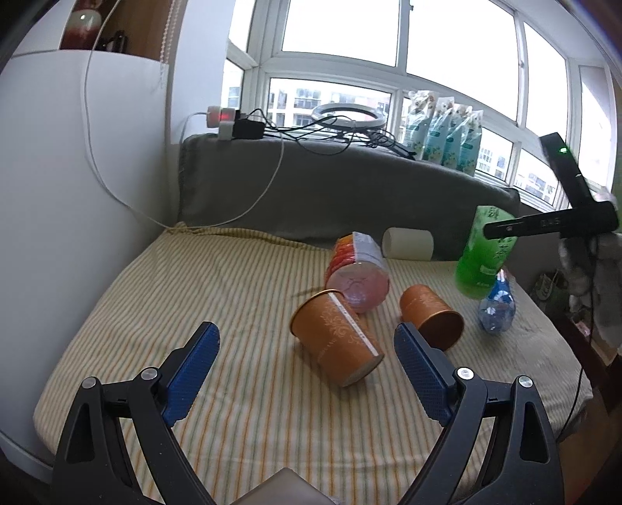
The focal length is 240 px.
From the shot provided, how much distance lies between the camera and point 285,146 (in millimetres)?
424

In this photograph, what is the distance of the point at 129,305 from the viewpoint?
0.264 metres

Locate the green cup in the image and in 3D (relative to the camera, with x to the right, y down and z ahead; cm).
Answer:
(486, 249), at (20.9, -1.1, 22.2)

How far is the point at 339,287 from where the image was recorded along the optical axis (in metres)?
0.294

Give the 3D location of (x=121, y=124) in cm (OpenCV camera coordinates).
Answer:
(-32.4, -23.4, 27.4)

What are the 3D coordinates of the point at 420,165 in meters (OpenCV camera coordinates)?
(0.236, -0.193, 0.432)

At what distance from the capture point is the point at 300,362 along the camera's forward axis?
237 mm

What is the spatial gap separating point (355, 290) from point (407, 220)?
0.274 m

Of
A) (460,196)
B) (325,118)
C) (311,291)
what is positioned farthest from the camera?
(325,118)

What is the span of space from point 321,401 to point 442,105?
0.750 meters

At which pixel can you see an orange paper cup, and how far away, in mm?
(336,342), 203 mm

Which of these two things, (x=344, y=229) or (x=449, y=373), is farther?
(x=344, y=229)

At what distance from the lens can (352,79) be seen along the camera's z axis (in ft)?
3.018

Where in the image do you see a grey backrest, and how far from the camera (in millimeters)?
[350,187], 455 millimeters

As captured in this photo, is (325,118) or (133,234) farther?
(325,118)

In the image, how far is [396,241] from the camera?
45.2cm

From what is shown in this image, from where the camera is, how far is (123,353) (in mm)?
200

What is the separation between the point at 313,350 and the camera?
217 mm

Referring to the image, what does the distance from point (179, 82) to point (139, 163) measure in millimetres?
223

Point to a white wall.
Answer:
(78, 194)

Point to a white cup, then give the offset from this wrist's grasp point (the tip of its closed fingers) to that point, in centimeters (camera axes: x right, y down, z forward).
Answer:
(408, 243), offset (20.5, -6.5, 32.0)

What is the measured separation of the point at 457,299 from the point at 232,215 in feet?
1.548
